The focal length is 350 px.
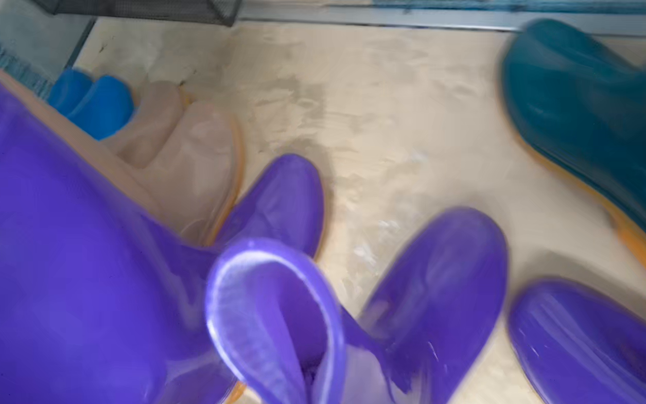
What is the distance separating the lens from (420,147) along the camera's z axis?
35.3 centimetres

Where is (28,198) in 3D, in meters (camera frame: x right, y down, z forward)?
(-0.128, -0.001, 0.144)

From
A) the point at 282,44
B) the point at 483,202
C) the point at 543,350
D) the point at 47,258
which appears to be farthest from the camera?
the point at 282,44

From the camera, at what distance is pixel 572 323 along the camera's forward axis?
232 millimetres

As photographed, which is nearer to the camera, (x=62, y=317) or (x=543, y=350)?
(x=62, y=317)

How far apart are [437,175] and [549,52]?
0.403 ft

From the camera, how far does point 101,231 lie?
168 millimetres

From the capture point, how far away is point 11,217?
5.54 inches

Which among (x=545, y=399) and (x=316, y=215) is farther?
(x=316, y=215)

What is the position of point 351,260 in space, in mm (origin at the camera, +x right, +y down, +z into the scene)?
(27, 53, 335)

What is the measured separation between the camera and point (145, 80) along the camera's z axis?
0.516 meters

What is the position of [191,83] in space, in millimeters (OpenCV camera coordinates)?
(-184, -153, 484)

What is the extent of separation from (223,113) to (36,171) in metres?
0.290

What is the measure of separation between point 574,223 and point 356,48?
10.93 inches

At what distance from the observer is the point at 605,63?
27.4cm

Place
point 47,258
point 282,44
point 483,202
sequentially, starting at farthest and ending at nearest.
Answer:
point 282,44 → point 483,202 → point 47,258

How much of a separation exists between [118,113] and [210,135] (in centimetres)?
14.9

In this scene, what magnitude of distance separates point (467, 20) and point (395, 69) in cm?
9.3

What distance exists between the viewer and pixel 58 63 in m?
0.600

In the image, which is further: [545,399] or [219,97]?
[219,97]

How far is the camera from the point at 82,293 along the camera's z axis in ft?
0.539

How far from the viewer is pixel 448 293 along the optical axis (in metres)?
0.263

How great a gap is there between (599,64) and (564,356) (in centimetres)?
20.1
